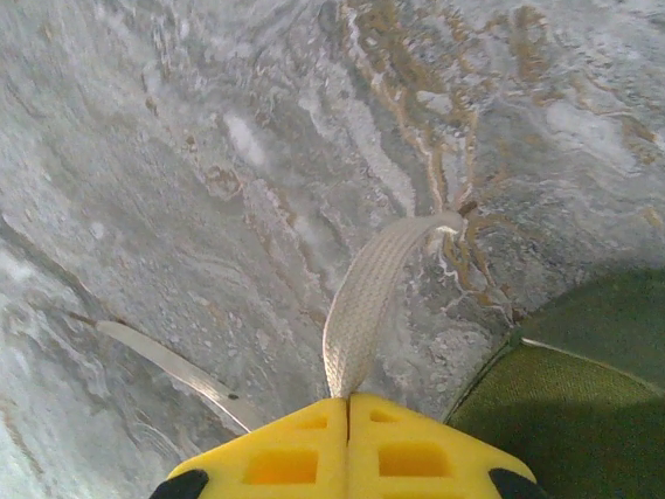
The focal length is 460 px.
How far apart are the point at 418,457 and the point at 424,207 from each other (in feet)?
0.468

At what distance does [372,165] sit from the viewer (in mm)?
210

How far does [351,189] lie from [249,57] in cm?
8.7

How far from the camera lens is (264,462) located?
0.072 m

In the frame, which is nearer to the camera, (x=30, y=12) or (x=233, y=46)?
(x=233, y=46)

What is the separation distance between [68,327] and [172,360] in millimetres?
83

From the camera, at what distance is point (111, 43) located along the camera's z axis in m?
0.263

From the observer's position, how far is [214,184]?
243mm

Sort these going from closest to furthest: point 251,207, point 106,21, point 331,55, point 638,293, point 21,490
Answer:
1. point 638,293
2. point 331,55
3. point 251,207
4. point 106,21
5. point 21,490

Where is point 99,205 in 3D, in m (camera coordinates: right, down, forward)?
(-0.139, -0.027, 0.275)

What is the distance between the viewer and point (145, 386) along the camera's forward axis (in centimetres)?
27.1

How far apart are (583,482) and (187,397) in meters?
0.200

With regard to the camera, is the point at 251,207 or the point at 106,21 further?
the point at 106,21

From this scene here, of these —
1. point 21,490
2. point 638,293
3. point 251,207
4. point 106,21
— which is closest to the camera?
point 638,293

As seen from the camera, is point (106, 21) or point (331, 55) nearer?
point (331, 55)

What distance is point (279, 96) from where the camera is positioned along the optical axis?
22.5 centimetres

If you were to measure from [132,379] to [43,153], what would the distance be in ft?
0.502

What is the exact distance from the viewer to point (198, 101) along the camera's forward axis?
0.244 meters

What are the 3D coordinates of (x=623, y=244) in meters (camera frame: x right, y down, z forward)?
(0.113, -0.002, 0.174)

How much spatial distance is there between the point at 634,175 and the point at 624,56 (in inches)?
1.79

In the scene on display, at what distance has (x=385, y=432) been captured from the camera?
0.075 m

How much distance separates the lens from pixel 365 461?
0.067 metres

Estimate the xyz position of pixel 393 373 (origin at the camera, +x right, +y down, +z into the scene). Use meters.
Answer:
(0.028, 0.058, 0.213)
